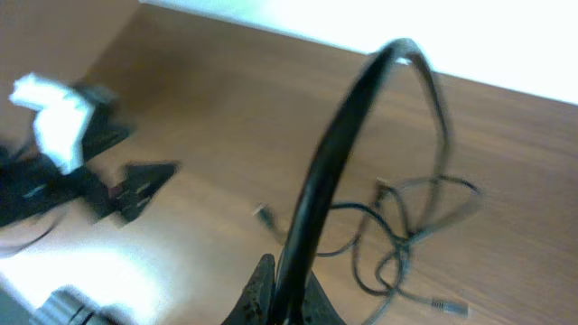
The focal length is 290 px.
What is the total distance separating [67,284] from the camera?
598 millimetres

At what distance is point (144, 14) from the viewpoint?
2.995 feet

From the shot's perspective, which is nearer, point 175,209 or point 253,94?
point 175,209

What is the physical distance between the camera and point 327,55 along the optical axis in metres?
0.71

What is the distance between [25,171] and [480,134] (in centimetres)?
68.2

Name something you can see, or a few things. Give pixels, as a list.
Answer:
- cables (411, 229)

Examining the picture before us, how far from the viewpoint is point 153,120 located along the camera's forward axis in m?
0.73

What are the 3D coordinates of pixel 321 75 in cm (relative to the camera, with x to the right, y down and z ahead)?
(8.1, -20.2, 68.6)

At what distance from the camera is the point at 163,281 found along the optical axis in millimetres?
562

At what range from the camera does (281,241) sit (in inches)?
21.64

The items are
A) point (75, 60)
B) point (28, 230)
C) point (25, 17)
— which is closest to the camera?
point (28, 230)

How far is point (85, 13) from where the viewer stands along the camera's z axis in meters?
0.98

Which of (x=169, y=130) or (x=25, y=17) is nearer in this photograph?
(x=169, y=130)

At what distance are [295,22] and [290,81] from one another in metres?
0.14

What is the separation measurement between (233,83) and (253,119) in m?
0.13

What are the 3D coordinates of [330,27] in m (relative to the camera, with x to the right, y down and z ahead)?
(0.100, -0.301, 0.657)

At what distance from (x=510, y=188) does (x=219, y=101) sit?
0.63 metres

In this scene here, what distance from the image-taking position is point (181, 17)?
0.87 m
